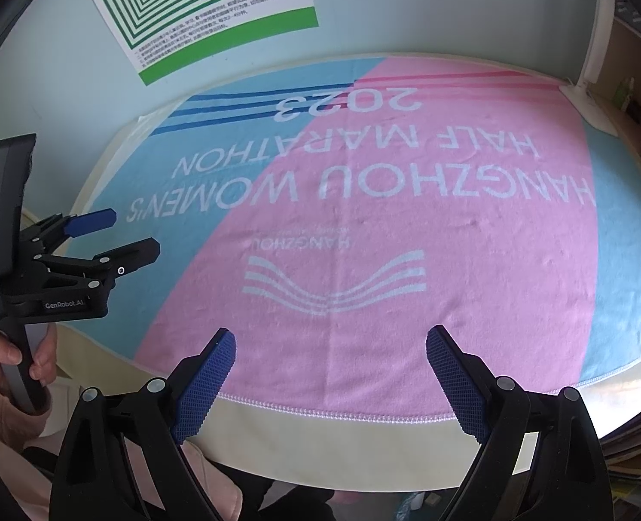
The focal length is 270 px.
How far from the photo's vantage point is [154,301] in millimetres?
261

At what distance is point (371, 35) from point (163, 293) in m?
0.590

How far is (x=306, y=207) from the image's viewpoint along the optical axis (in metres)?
0.266

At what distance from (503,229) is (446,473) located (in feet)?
0.739

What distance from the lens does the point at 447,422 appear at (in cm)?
15.7

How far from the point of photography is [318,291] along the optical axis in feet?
0.739

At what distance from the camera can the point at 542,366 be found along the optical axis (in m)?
0.150

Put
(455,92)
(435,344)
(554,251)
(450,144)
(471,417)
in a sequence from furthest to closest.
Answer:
1. (455,92)
2. (450,144)
3. (554,251)
4. (435,344)
5. (471,417)

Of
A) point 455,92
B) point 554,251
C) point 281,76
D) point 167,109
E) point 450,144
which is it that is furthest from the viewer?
point 167,109

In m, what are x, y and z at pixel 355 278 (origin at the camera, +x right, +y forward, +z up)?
(0.029, 0.223, -0.015)

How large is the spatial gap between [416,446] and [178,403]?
0.178 metres

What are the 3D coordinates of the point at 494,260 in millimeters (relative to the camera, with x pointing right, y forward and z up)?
(156, 200, 0)

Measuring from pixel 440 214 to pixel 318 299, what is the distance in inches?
5.49

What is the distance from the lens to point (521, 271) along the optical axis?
0.620 feet

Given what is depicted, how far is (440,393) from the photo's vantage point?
0.552ft

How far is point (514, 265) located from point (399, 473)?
0.666ft

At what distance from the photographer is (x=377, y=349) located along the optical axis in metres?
0.194

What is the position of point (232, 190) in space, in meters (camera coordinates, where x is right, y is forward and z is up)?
(-0.108, 0.302, 0.085)

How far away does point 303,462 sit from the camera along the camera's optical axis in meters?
0.167

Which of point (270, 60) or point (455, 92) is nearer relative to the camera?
point (455, 92)

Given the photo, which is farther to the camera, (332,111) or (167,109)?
(167,109)

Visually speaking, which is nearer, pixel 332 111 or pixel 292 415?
pixel 292 415

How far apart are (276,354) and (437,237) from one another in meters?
0.175
